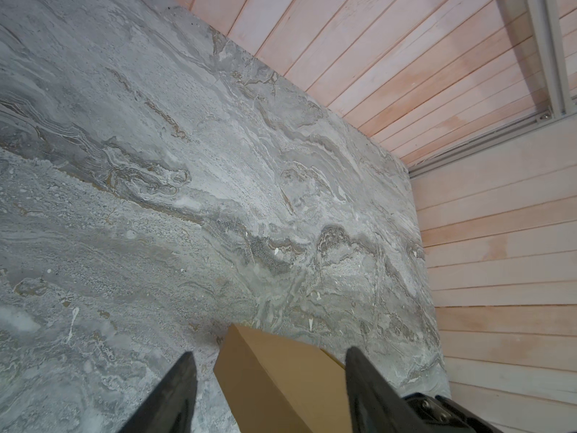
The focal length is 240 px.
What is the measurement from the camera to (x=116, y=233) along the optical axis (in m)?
0.26

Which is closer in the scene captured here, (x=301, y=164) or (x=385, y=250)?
(x=301, y=164)

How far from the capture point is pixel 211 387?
0.29m

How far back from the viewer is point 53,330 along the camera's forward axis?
8.14 inches

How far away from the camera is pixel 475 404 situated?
0.72 m

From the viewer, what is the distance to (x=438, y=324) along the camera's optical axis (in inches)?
32.23

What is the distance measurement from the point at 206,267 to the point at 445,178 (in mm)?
878

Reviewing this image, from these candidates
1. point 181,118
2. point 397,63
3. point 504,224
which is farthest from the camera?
point 504,224

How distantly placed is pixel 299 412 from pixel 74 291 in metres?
0.23

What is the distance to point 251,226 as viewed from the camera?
15.31 inches

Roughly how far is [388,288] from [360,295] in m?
0.12

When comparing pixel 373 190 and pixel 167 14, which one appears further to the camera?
pixel 373 190

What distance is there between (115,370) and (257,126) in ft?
1.29

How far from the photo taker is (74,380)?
0.21m

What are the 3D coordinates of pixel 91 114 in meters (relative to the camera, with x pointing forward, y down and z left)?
(0.274, -0.112, 0.233)

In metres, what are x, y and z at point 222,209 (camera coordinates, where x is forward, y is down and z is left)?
(0.360, -0.010, 0.100)

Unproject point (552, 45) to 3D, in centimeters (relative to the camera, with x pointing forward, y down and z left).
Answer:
(51.4, -30.3, -49.8)

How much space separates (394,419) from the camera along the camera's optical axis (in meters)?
0.06

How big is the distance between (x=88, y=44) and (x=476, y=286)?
1020 mm

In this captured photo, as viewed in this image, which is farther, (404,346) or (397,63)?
(404,346)

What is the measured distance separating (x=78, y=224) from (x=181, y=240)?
0.11 metres

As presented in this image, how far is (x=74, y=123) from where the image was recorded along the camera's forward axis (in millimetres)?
260

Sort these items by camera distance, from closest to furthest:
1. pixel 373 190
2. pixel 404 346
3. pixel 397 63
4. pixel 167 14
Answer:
pixel 167 14 → pixel 397 63 → pixel 404 346 → pixel 373 190
